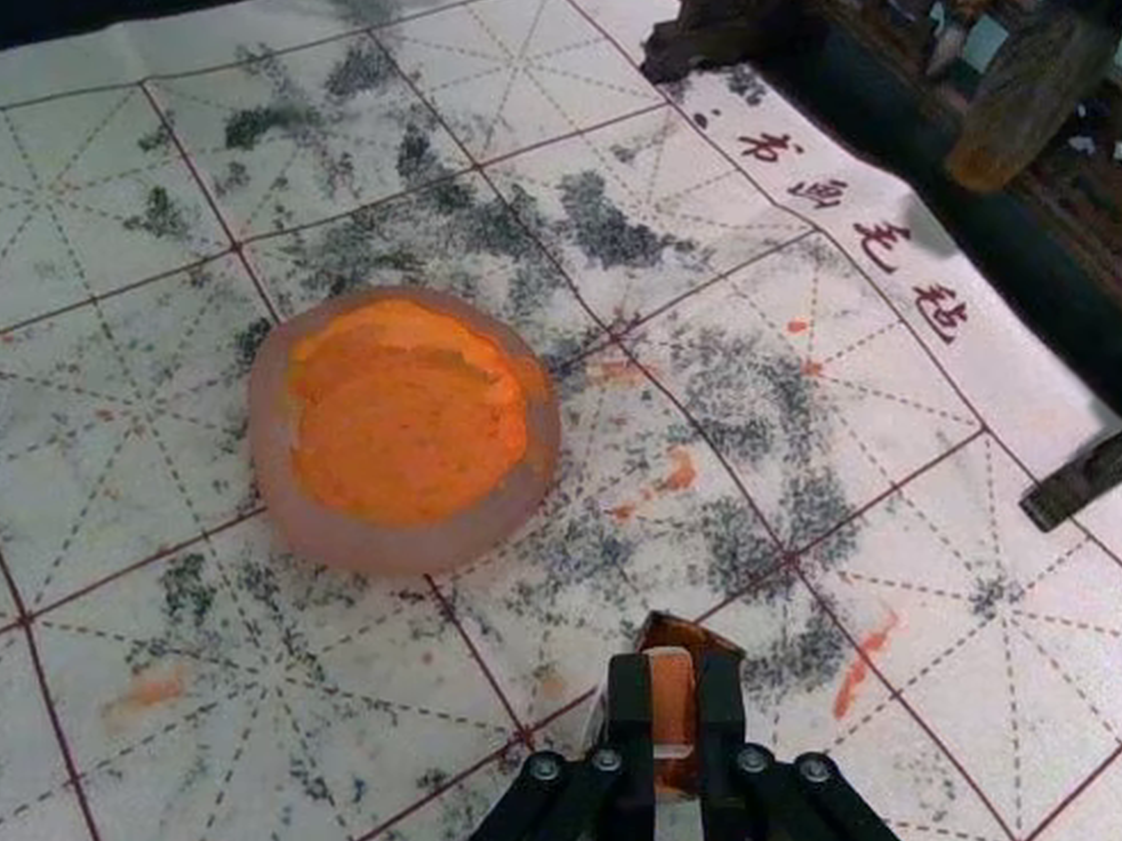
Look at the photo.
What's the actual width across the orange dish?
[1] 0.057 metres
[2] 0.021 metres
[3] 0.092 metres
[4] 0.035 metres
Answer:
[3] 0.092 metres
